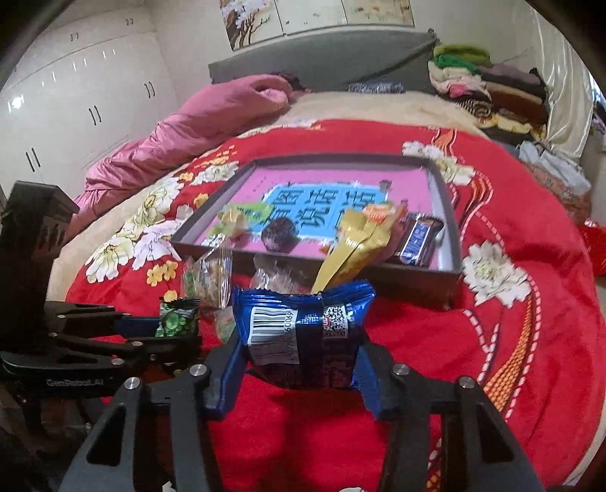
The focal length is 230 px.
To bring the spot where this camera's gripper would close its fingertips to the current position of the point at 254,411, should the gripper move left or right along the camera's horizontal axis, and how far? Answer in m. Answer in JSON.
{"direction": "left", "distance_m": 0.035}

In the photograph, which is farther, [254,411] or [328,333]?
[254,411]

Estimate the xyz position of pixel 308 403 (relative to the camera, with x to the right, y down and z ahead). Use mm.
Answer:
(5, 96, 140)

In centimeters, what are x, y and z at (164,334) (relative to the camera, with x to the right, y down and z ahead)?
(-10.0, 5.2, 14.5)

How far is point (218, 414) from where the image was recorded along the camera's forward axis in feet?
0.201

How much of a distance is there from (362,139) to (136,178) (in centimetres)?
71.1

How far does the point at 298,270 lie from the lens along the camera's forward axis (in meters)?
0.188

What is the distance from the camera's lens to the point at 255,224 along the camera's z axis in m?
0.280

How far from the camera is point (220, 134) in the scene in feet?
2.427

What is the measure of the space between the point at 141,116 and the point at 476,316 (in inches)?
117.08

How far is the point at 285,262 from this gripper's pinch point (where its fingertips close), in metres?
0.073

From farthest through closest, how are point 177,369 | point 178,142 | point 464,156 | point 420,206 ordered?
point 178,142 → point 464,156 → point 420,206 → point 177,369

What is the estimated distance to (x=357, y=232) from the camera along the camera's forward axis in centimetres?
14.6

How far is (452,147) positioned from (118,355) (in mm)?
615

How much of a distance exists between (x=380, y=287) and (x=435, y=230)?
0.279ft

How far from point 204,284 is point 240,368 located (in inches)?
4.56

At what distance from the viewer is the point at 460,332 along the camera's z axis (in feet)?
0.429

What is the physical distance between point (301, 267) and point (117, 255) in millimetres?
343

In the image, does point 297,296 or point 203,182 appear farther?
point 203,182

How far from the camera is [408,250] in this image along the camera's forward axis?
0.179 metres

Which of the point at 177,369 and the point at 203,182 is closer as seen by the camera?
the point at 177,369

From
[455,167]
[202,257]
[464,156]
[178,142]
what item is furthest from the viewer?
[178,142]

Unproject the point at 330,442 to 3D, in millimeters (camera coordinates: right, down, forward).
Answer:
(19, 115, 118)

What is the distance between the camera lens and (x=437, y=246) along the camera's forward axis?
0.195 m

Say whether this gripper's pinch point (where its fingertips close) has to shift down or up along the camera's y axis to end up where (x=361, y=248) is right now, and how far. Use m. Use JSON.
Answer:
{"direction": "up", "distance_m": 0.047}

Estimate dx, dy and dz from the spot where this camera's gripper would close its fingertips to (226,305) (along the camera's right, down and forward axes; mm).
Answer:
(-61, -3, 50)

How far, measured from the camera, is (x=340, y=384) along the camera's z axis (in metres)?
0.111
